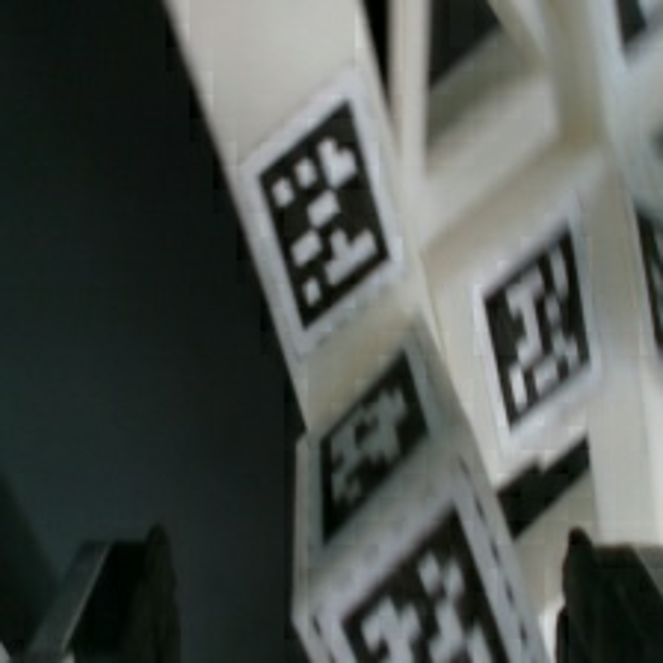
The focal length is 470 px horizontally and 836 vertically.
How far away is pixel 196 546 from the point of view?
8.70 inches

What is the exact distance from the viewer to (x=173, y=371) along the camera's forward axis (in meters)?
0.202

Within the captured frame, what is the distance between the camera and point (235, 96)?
0.313ft

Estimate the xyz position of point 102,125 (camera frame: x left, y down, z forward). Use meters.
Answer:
(0.089, -0.043, 0.179)

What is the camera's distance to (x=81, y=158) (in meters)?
0.181

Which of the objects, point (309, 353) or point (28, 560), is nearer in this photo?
point (309, 353)

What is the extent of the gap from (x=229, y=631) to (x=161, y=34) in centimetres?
15.8

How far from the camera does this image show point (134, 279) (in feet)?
0.631

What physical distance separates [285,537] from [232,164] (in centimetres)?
14.8

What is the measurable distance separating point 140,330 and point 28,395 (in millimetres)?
51

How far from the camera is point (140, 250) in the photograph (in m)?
0.190

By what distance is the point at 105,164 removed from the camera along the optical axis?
0.182 m

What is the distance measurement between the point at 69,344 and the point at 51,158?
0.043 m

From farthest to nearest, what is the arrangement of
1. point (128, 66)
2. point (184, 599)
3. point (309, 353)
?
point (184, 599) > point (128, 66) > point (309, 353)

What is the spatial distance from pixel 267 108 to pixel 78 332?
13.8 centimetres

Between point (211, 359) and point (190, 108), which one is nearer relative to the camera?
point (190, 108)

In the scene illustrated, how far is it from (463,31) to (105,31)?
135mm

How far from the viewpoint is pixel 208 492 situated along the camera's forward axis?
0.216 m

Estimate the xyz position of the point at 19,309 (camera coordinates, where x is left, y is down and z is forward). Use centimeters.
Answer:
(12.9, -0.4, 19.1)

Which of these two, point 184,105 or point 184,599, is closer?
point 184,105

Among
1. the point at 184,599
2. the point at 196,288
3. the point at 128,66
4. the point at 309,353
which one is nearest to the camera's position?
the point at 309,353

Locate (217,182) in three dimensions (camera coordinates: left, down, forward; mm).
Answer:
(48, -33, 188)

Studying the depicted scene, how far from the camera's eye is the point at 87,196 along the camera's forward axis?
18.4 centimetres
